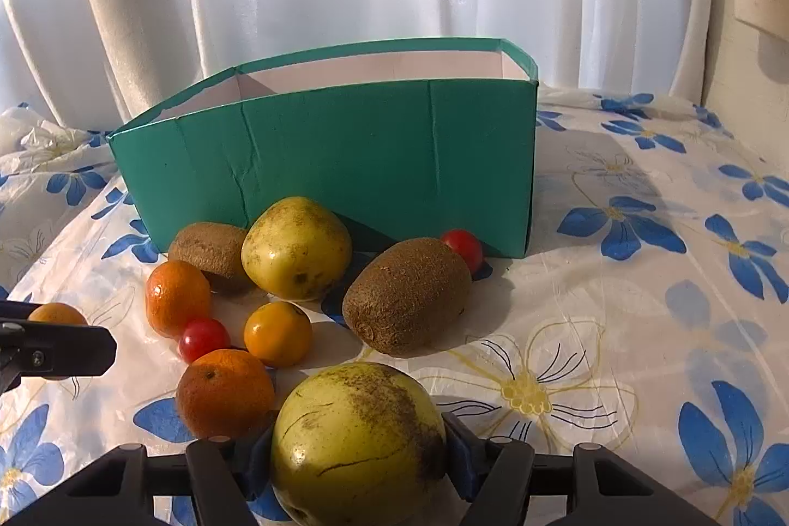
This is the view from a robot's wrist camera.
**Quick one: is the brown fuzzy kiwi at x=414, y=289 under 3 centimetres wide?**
no

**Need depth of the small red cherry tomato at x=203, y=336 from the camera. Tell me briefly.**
Roughly 19.6 centimetres.

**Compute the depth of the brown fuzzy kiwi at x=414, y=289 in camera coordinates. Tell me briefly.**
Approximately 17.8 centimetres.

